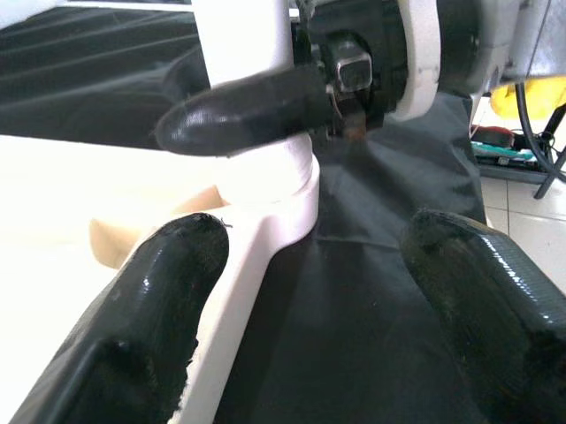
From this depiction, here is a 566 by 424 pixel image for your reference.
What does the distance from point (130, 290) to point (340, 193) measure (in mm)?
207

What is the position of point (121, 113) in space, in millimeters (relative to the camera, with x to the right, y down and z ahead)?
(-168, -100, 359)

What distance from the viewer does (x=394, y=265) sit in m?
0.213

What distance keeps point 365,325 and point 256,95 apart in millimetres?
130

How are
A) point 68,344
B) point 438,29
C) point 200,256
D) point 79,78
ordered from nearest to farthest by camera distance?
point 68,344
point 200,256
point 438,29
point 79,78

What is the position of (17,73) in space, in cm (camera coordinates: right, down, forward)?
(-36.4, -18.7, 47.5)

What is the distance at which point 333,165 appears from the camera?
0.278 m

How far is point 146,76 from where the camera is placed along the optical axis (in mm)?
415

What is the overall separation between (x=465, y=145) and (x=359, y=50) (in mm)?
198

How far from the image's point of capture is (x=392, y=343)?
18.2 cm

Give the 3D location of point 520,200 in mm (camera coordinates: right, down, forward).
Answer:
(673, -35, 1023)

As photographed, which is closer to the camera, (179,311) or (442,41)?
(179,311)

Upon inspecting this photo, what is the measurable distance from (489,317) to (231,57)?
0.130 metres

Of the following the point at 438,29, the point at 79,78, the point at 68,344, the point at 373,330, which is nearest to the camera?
the point at 68,344

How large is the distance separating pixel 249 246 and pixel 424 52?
125mm

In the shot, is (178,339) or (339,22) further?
(339,22)

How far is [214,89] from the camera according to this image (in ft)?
0.468

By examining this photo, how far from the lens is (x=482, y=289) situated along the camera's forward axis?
6.7cm

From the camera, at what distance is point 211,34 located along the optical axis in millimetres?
145

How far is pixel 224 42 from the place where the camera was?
0.471 feet

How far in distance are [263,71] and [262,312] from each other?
0.129m

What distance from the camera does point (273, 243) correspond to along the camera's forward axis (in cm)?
22.2
